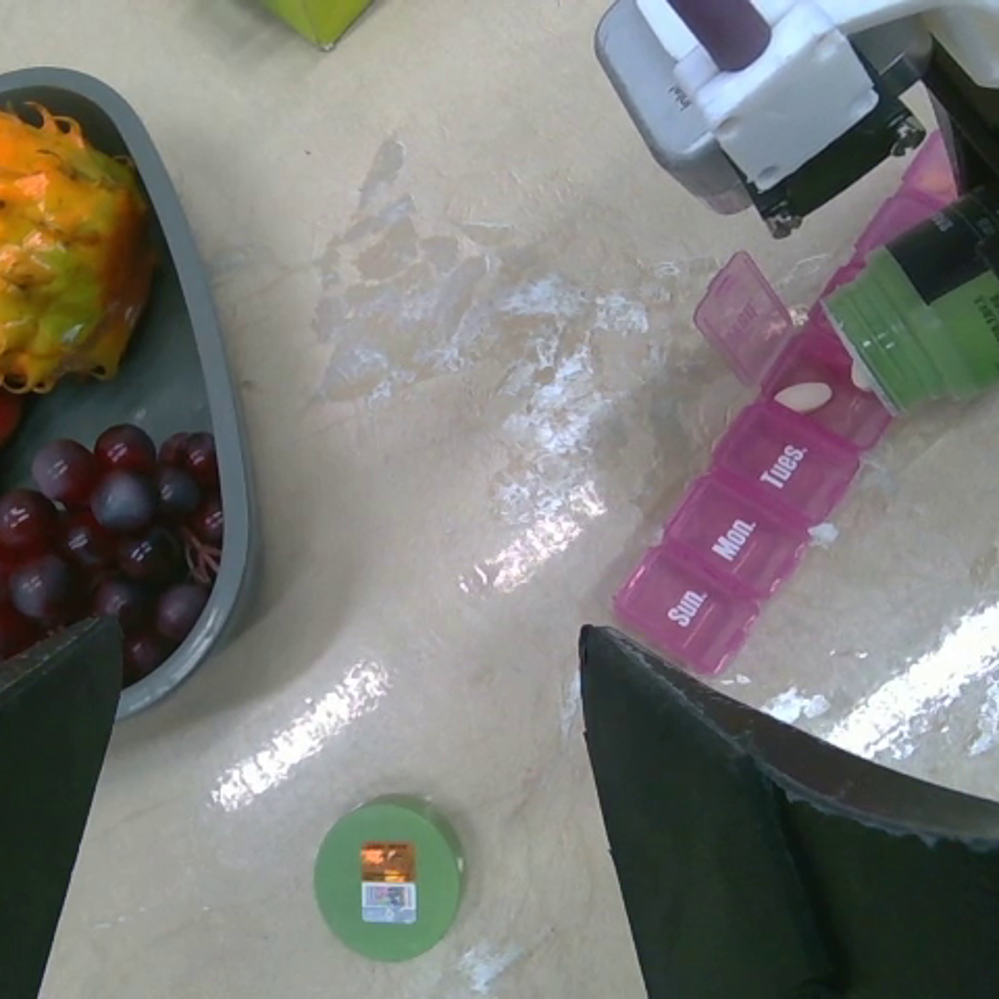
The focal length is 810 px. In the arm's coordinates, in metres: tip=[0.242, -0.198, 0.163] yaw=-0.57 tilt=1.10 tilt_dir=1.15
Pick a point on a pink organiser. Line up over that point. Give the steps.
Pink organiser: at (783, 469)
Where the gripper would land: (473, 671)
Error right in the picture: about 0.104 m
Error up in the picture: about 0.062 m
Picture right, in the arm's axes = (cos(yaw), sin(yaw)) = (cos(-0.57), sin(-0.57)) = (0.842, -0.540)
Picture up, in the arm's axes = (-sin(yaw), cos(yaw)) = (0.540, 0.842)
Move = error right * picture right + error up * picture up = 0.104 * (0.842, -0.540) + 0.062 * (0.540, 0.842) = (0.121, -0.004) m
New position = tip + move = (0.242, -0.198) + (0.121, -0.004) = (0.363, -0.202) m
Distance to move = sqrt(0.121^2 + (-0.004)^2) = 0.121 m
Already lined up (within 0.02 m)? 0.121 >= 0.02, so no
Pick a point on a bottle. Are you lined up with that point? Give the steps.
Bottle: at (927, 321)
Where the gripper would land: (473, 671)
Error right in the picture: about 0.132 m
Error up in the picture: about 0.086 m
Picture right, in the arm's axes = (cos(yaw), sin(yaw)) = (cos(-0.57), sin(-0.57)) = (0.842, -0.540)
Picture up, in the arm's axes = (-sin(yaw), cos(yaw)) = (0.540, 0.842)
Move = error right * picture right + error up * picture up = 0.132 * (0.842, -0.540) + 0.086 * (0.540, 0.842) = (0.158, 0.001) m
New position = tip + move = (0.242, -0.198) + (0.158, 0.001) = (0.400, -0.197) m
Distance to move = sqrt(0.158^2 + 0.001^2) = 0.158 m
Lined up (within 0.02 m)? 0.158 >= 0.02, so no
